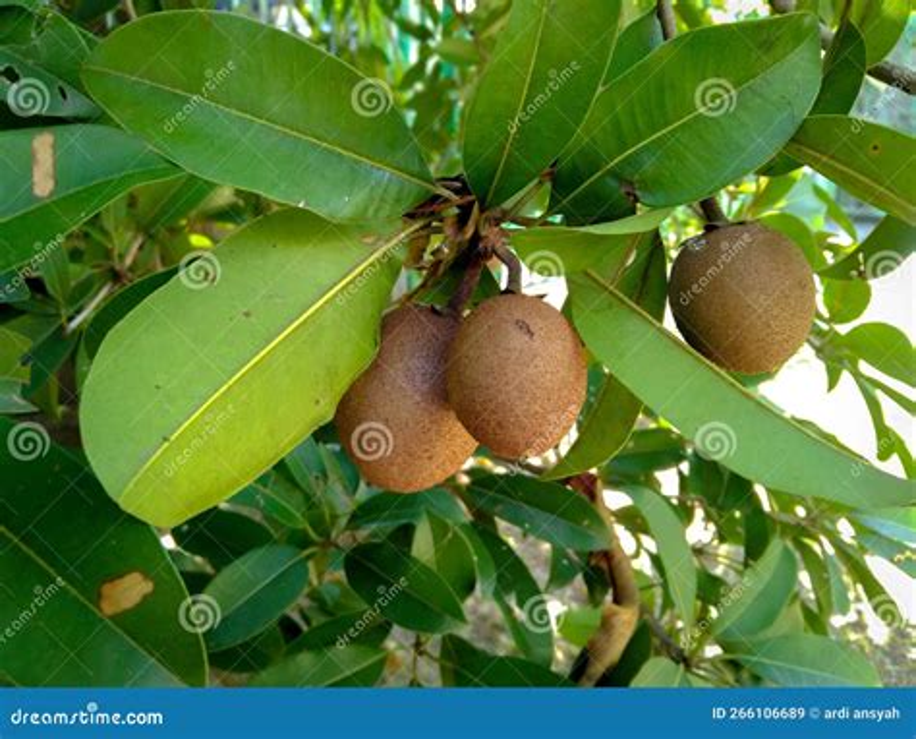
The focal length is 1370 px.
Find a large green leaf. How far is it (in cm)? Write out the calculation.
Position in the image: (261, 115)
Endpoints: (99, 45), (431, 184)
Size in the image = √((431 - 99)² + (184 - 45)²) = 360 px
True size ≈ 12.1 cm
Distance from the camera = focal length × true size / size in the image = 1370 × 12.1 / 360 = 46.0 cm
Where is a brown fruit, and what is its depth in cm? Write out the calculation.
Position in the image: (406, 407)
Endpoints: (399, 492), (414, 306)
Size in the image = √((414 - 399)² + (492 - 306)²) = 187 px
True size ≈ 6.8 cm
Distance from the camera = focal length × true size / size in the image = 1370 × 6.8 / 187 = 49.8 cm
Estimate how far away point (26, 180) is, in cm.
50.0
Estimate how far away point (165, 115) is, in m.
0.455
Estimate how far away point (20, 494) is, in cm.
50.6
